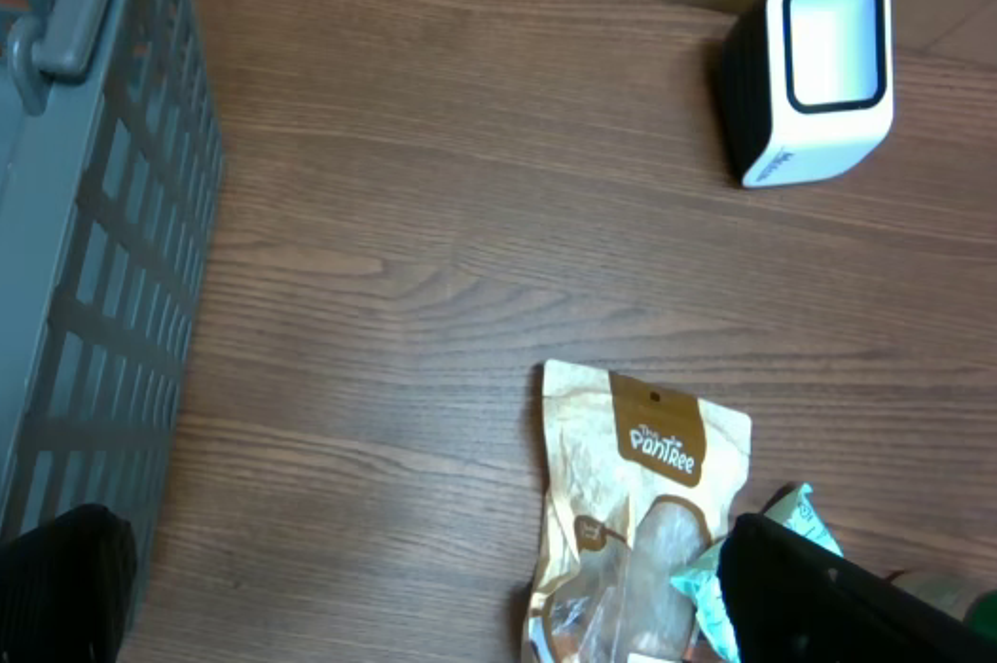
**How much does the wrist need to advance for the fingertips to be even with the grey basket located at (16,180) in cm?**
Roughly 6.4 centimeters.

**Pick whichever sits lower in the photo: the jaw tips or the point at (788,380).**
The jaw tips.

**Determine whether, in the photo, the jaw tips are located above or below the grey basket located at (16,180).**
Below.

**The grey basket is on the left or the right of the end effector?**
Left.

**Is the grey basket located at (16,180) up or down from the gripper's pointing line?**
Up.

